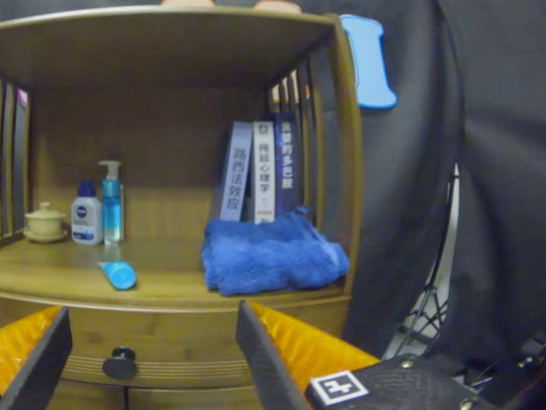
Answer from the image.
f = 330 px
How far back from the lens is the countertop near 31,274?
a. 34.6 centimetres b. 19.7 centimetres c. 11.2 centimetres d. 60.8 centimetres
a. 34.6 centimetres
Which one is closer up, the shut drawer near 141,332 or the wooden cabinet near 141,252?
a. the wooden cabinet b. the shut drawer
b. the shut drawer
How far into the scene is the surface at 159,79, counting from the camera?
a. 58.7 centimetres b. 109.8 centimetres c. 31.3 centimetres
a. 58.7 centimetres
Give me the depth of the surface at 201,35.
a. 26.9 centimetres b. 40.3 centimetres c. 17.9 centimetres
b. 40.3 centimetres
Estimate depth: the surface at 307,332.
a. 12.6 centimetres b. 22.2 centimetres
a. 12.6 centimetres
